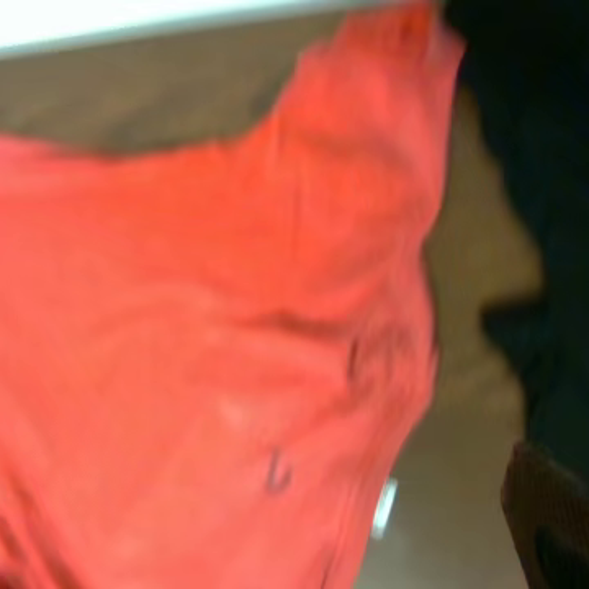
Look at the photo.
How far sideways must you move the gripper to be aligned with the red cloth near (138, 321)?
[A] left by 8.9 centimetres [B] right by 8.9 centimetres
A
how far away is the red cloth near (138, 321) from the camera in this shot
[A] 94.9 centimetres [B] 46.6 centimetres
B
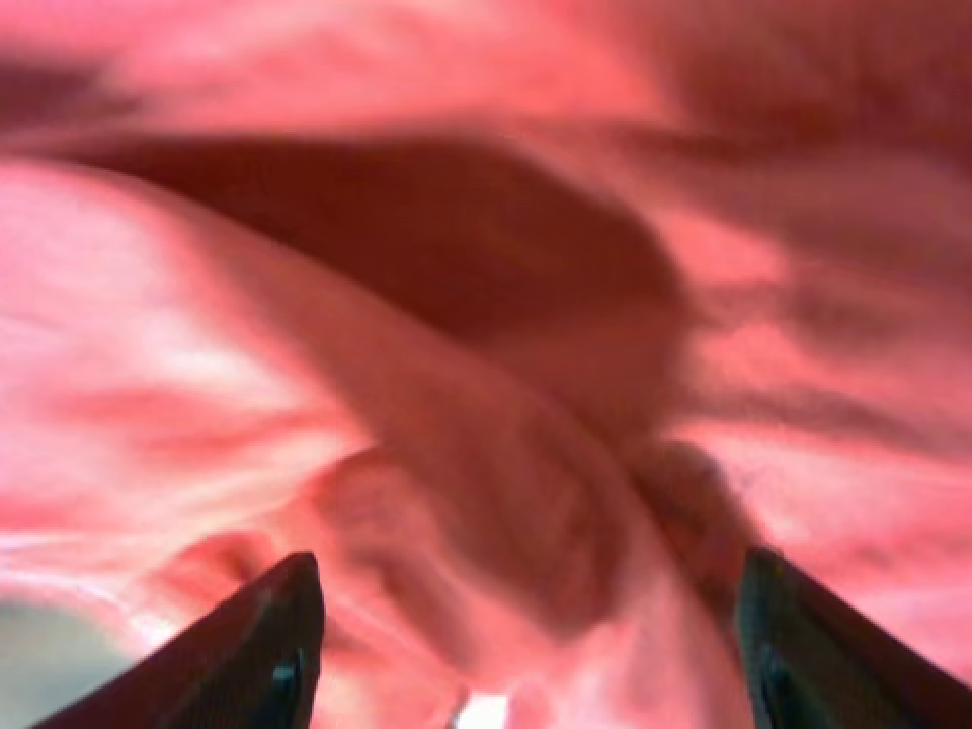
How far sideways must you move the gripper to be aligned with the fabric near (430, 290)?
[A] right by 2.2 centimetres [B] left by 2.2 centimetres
B
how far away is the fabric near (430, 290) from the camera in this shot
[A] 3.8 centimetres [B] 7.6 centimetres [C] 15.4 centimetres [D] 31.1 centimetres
C
